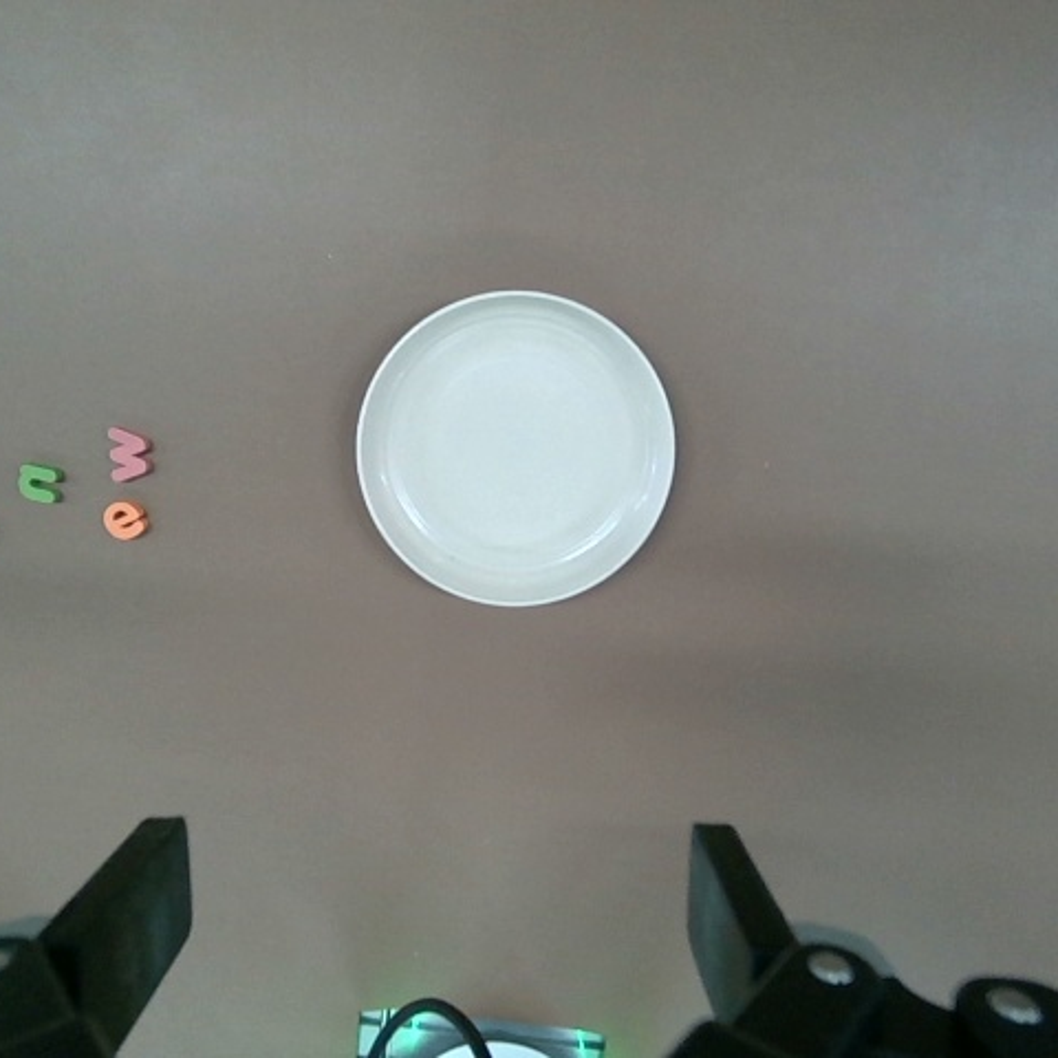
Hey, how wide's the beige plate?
199 mm
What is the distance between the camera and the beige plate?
552 mm
